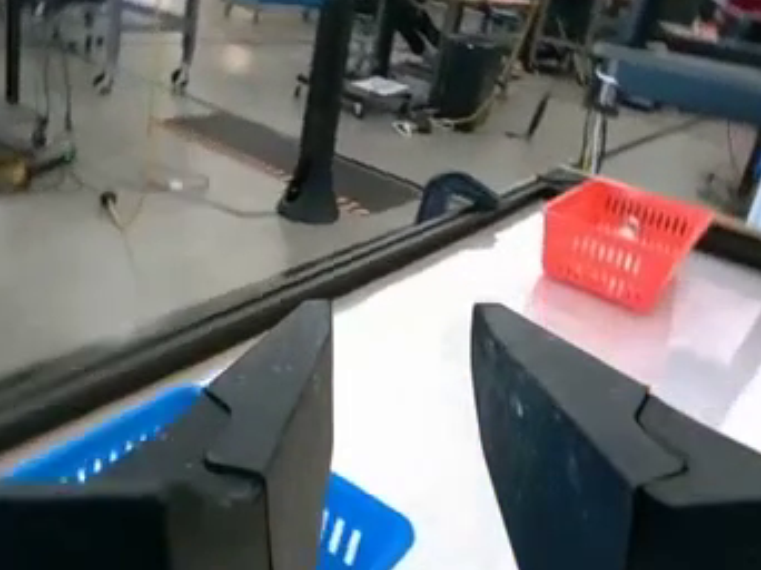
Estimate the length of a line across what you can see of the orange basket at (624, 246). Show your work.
Actual span: about 10.5 cm
Edges: (545, 210), (677, 263)
Span in pixels = sqrt((677 - 545)^2 + (263 - 210)^2) = 142 px
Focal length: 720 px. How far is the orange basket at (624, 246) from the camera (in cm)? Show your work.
Depth = focal length * actual span / span in pixels = 720 * 10.5 / 142 = 53.2 cm
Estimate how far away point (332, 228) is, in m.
3.038
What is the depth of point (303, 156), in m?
3.087
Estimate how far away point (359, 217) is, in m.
3.193
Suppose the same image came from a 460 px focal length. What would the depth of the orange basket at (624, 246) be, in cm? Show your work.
Depth = focal length * actual span / span in pixels = 460 * 10.5 / 142 = 34.0 cm
